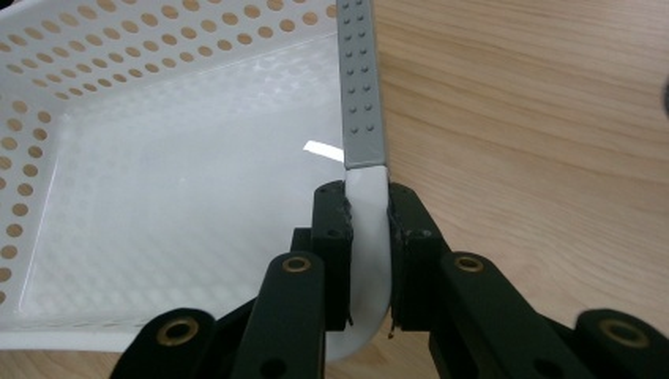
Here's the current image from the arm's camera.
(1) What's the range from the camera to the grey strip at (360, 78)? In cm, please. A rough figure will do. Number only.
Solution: 10
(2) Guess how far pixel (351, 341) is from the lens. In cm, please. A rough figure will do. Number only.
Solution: 8
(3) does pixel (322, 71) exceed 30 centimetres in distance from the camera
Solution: Nope.
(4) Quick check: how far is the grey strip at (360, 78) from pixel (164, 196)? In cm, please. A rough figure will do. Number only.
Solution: 16
